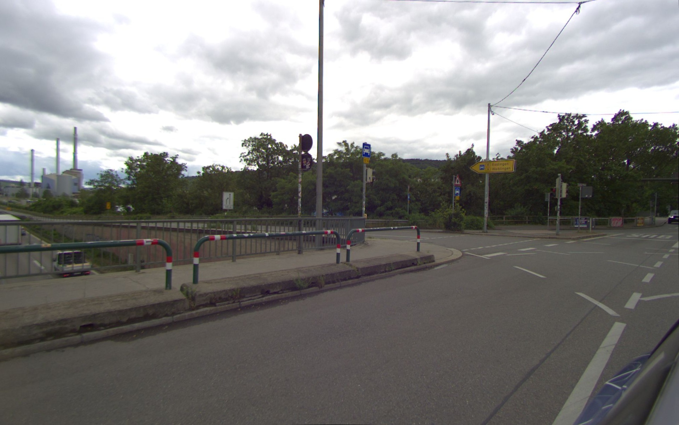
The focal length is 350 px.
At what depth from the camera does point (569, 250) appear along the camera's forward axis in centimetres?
1279

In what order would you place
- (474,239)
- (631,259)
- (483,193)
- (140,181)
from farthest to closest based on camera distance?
1. (140,181)
2. (483,193)
3. (474,239)
4. (631,259)

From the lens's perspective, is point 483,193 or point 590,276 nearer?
point 590,276

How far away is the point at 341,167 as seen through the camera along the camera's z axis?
37319mm

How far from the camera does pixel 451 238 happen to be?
1814 centimetres

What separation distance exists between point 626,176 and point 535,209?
1556 centimetres

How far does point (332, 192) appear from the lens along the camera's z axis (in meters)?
36.7

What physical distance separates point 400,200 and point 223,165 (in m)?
32.9

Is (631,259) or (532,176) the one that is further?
(532,176)

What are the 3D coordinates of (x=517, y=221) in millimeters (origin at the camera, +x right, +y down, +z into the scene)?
(18108, 1247, 34909)

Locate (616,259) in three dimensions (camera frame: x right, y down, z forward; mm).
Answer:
(8369, 1466, 10429)

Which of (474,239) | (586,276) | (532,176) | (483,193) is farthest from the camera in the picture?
(532,176)

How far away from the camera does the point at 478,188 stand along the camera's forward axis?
34446 millimetres

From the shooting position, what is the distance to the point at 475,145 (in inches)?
1431

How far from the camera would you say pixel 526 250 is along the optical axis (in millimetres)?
12884

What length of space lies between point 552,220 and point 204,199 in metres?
47.6

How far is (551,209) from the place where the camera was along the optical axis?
1520 inches

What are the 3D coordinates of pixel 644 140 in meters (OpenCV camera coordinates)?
(37.22, -7.83, 42.26)

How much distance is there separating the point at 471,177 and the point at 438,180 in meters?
3.54

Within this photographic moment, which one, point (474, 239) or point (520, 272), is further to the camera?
point (474, 239)

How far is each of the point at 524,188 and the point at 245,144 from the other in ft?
114

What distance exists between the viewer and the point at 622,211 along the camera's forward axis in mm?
42935

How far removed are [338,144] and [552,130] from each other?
25.5 metres
